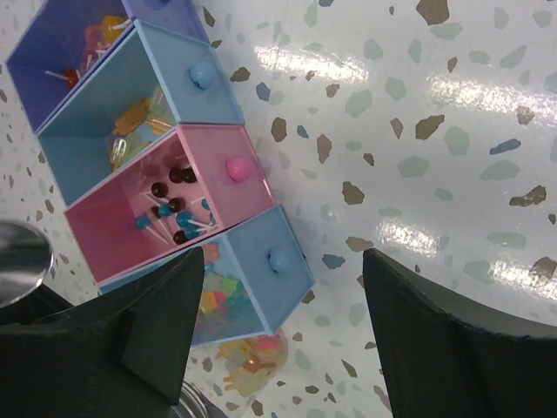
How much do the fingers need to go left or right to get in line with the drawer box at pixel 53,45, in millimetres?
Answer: 211 mm to the left
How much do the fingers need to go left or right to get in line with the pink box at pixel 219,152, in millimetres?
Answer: 46 mm to the left
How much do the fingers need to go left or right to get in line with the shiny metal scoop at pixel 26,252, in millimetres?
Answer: 137 mm to the left
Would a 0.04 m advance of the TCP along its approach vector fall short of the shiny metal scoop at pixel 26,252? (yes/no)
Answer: No
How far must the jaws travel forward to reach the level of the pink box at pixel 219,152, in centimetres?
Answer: ~11.1 cm
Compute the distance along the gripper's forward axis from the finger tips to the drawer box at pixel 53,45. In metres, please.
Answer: ~0.235 m
